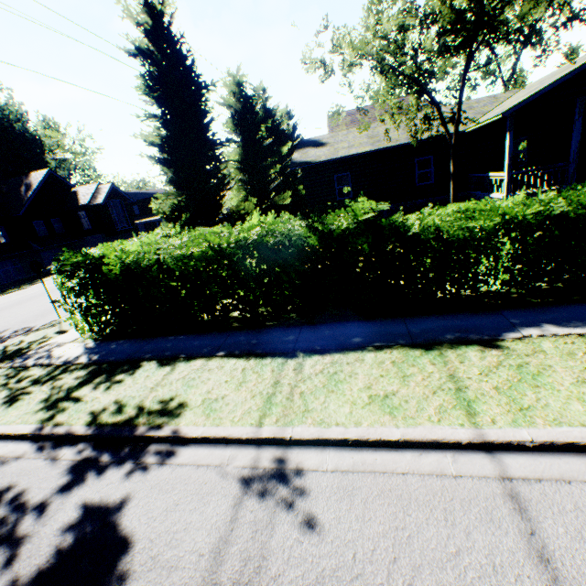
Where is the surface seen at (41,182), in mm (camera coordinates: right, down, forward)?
(-26994, -11850, 31469)

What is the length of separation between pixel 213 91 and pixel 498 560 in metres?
15.3

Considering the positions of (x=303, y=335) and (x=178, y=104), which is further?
(x=178, y=104)

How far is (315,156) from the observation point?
1903cm

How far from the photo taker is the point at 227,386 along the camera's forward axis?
5.07 meters

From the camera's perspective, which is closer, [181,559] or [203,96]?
[181,559]

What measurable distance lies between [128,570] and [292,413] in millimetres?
2278

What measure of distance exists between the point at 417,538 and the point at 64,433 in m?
5.20

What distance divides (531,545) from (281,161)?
27.4 meters

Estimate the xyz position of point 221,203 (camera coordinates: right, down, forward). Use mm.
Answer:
(-3256, -4044, 13273)

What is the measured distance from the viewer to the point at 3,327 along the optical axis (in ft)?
39.7

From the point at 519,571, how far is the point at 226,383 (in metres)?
4.16

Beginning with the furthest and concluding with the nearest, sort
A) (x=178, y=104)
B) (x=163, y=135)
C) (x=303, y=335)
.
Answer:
(x=163, y=135) → (x=178, y=104) → (x=303, y=335)

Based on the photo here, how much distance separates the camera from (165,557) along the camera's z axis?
2.82 meters

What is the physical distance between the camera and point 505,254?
5.75 meters

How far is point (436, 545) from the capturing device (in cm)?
252

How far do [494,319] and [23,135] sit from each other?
2519 inches

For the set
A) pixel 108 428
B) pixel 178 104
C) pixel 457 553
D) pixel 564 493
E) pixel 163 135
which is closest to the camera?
pixel 457 553

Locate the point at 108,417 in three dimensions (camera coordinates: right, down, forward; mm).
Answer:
(-3072, 2066, 4879)

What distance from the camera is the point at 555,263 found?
565cm

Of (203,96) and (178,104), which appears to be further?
(203,96)

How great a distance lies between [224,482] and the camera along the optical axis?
3.46 metres

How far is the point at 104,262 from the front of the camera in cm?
800
